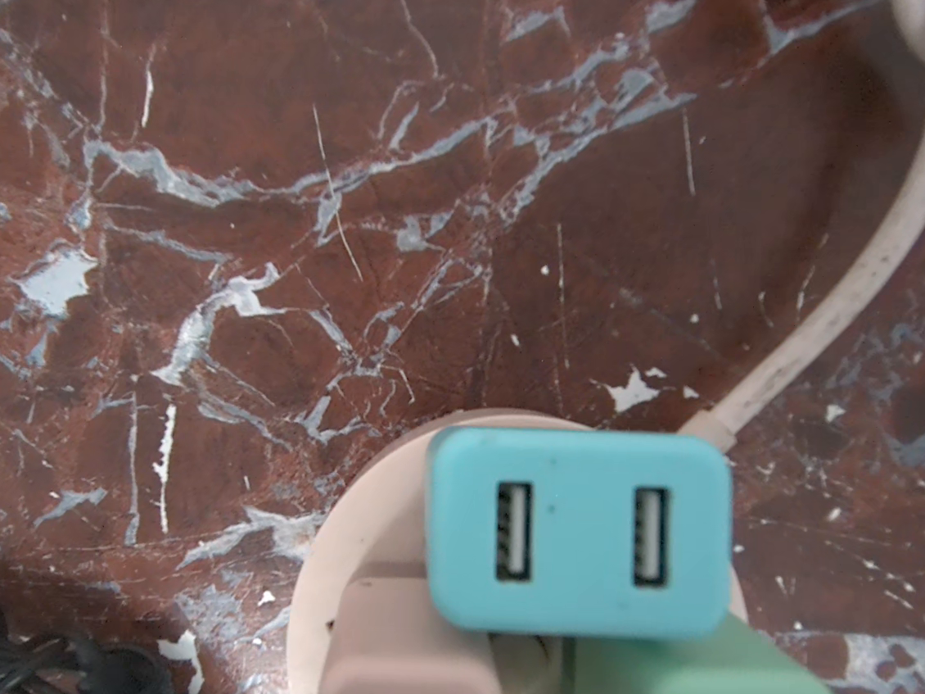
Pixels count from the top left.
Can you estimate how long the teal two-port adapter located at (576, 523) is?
0.041 m

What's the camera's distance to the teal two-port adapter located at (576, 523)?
0.075 m

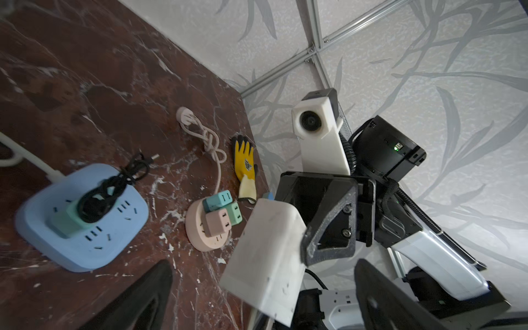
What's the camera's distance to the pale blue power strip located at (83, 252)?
0.195 m

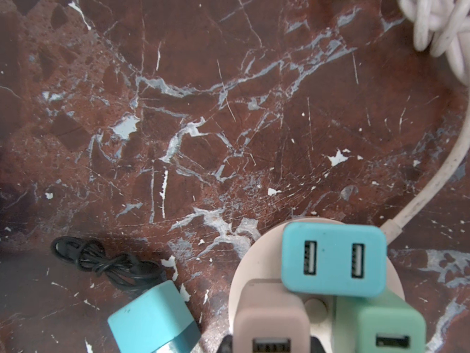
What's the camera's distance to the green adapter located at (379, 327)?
0.087 m

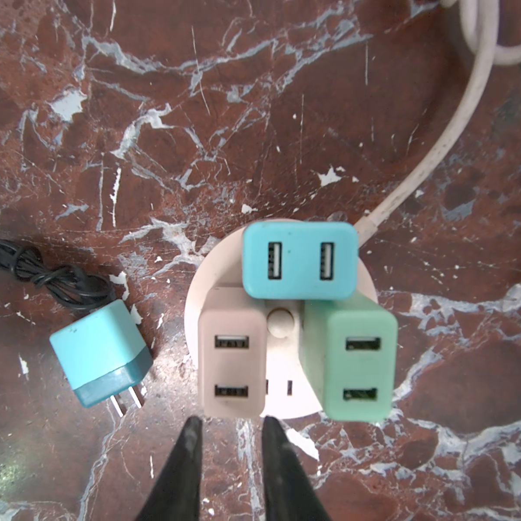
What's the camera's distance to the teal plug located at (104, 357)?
0.162 m

